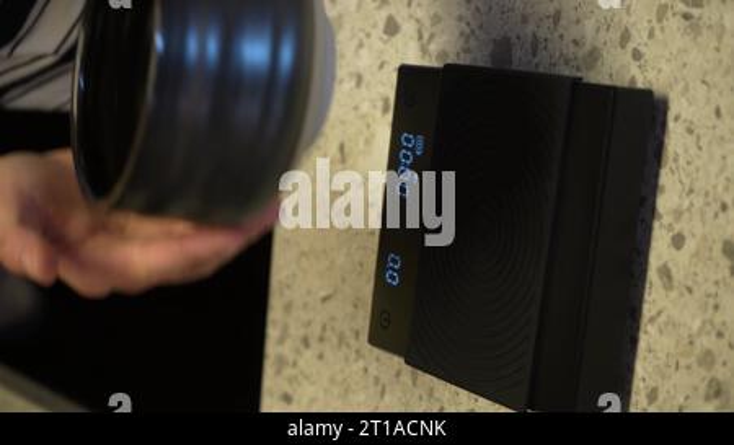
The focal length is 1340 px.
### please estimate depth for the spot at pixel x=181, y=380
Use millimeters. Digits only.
660

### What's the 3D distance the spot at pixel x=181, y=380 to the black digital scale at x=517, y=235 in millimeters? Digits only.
216

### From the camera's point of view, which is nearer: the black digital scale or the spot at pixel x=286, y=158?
spot at pixel x=286, y=158

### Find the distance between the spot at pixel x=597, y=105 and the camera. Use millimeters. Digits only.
497

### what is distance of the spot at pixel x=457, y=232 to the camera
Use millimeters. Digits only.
549

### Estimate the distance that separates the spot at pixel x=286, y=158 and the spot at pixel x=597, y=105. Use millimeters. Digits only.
132

